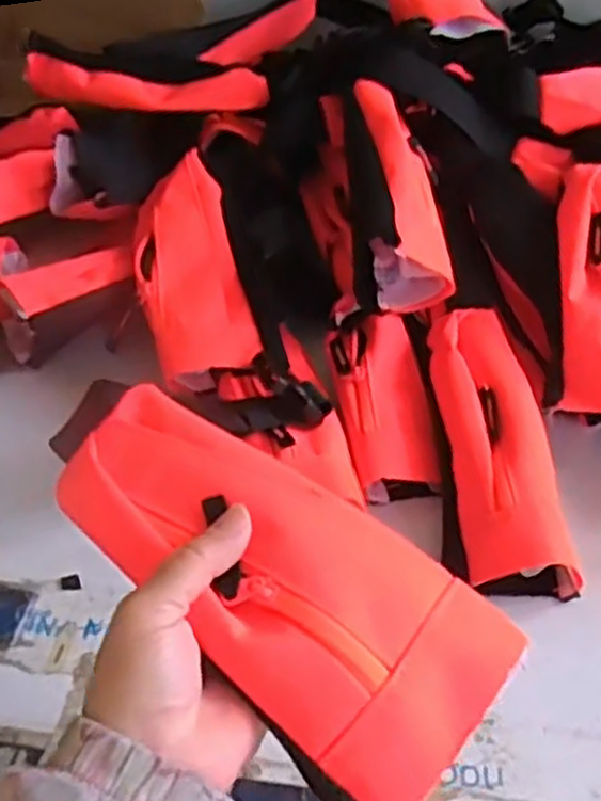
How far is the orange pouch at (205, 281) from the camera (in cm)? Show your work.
Opposite edges: (190, 152), (246, 367)
True size ≈ 17.6 cm
Apparent size = √((246 - 190)² + (367 - 152)²) = 222 px
Focal length ≈ 830 px
Depth = focal length · true size / apparent size = 830 · 17.6 / 222 = 65.8 cm
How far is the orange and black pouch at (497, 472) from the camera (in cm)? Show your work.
Opposite edges: (471, 309), (526, 580)
True size ≈ 20.0 cm
Apparent size = √((526 - 471)² + (580 - 309)²) = 277 px
Depth = focal length · true size / apparent size = 830 · 20.0 / 277 = 59.9 cm
